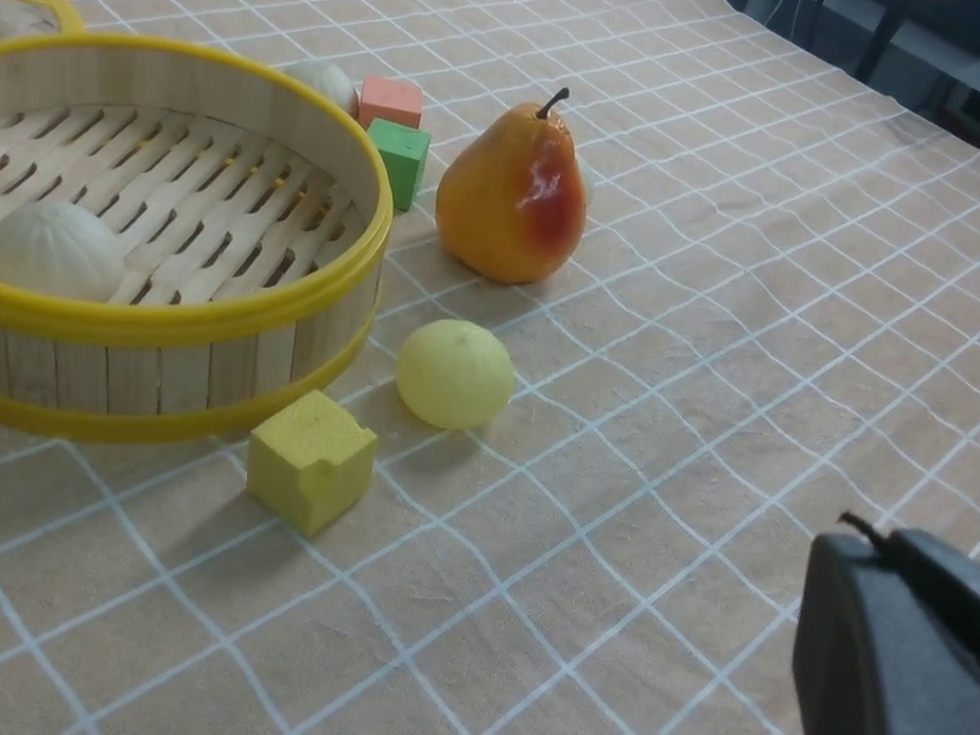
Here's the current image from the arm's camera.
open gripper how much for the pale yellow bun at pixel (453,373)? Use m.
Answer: 0.056 m
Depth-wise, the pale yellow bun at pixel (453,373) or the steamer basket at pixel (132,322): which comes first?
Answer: the steamer basket
